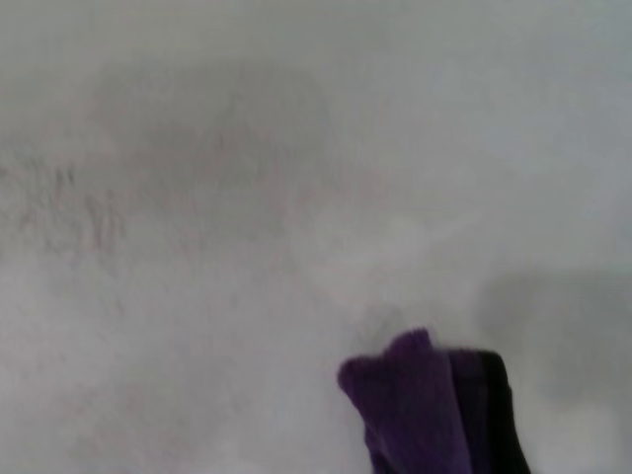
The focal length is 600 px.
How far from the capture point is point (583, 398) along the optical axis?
27.8 cm

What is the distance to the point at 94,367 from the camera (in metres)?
0.26

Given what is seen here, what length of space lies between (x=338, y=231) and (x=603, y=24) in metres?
0.19

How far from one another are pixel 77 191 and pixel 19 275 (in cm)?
4.6

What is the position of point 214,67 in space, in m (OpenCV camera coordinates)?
(-0.055, -0.087, 0.305)

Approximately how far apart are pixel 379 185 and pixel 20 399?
186 mm

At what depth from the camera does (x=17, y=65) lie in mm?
303

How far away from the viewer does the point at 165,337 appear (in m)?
0.26

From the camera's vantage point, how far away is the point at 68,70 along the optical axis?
302 mm

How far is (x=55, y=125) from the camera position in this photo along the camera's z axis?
293mm

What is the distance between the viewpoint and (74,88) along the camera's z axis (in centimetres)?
29.9

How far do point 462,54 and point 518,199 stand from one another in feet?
0.27

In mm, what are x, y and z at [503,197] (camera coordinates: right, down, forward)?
(90, -20, 299)

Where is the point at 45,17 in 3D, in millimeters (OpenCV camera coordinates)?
(-142, -114, 310)

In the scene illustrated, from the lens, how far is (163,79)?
302mm

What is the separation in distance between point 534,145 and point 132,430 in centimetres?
23.5

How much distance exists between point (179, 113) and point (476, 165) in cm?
15.1

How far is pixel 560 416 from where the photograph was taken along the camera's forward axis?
0.905 ft
